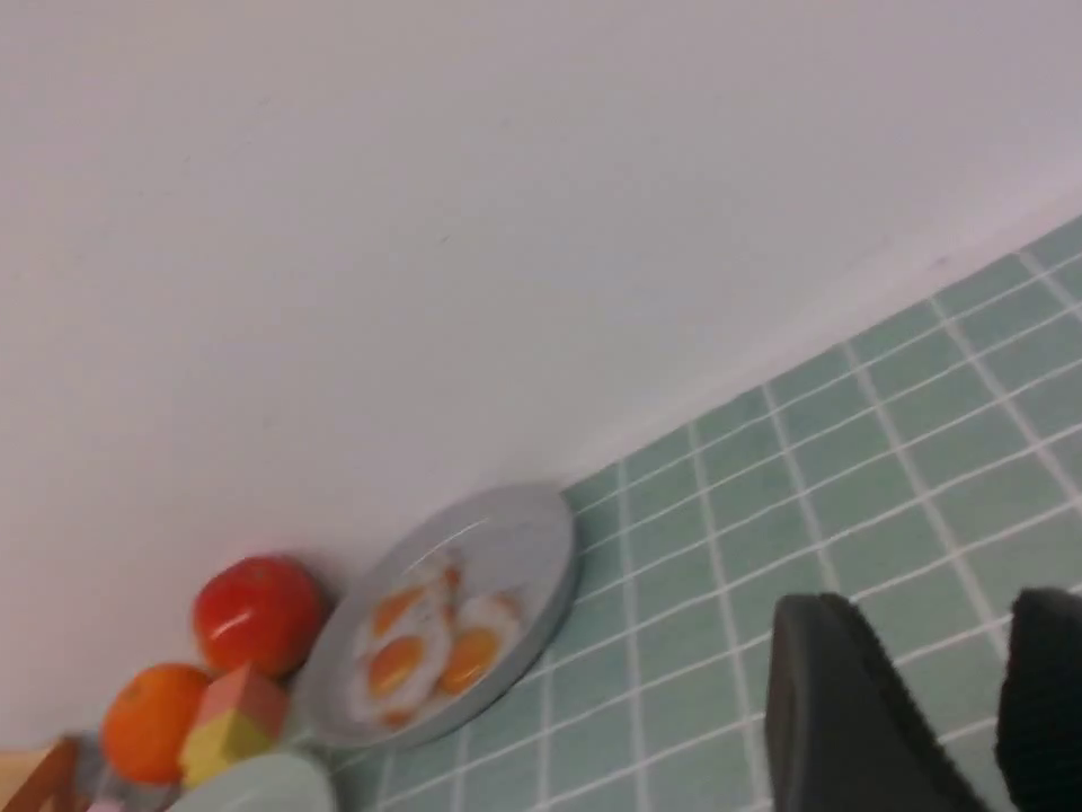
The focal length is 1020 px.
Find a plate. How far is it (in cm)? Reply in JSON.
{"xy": [504, 528], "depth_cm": 62.0}
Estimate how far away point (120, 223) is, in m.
0.556
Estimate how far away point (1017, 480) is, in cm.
40.6
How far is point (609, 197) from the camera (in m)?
0.542
